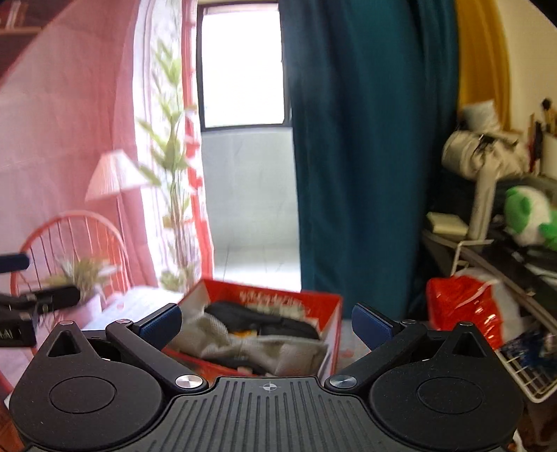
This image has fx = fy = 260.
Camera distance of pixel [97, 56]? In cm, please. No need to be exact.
Pixel [97, 56] sits about 47 cm away.
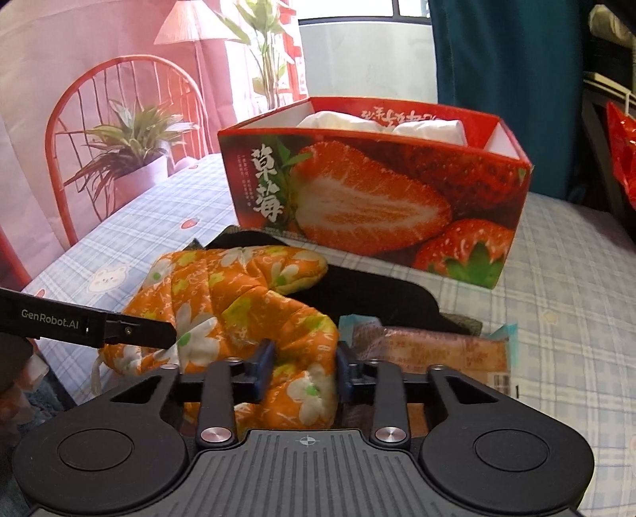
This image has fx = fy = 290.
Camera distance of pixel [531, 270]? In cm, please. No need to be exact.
Pixel [531, 270] sits about 25 cm away.
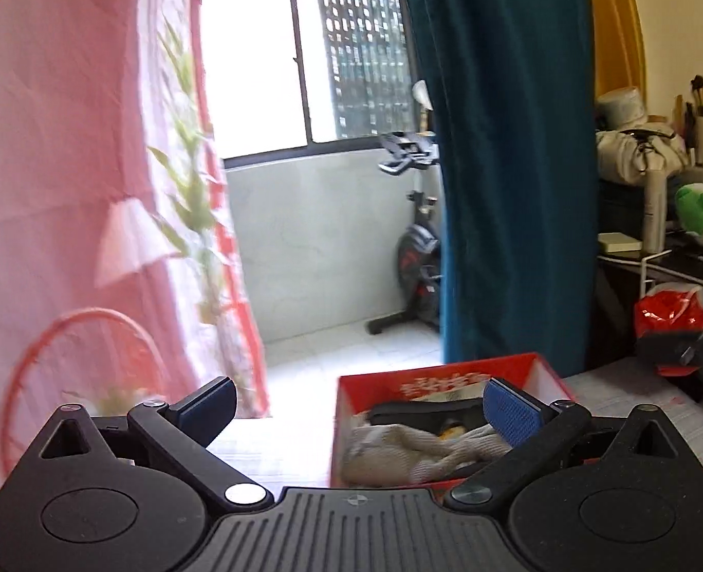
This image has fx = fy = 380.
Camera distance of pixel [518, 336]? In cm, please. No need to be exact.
Pixel [518, 336] sits about 64 cm away.
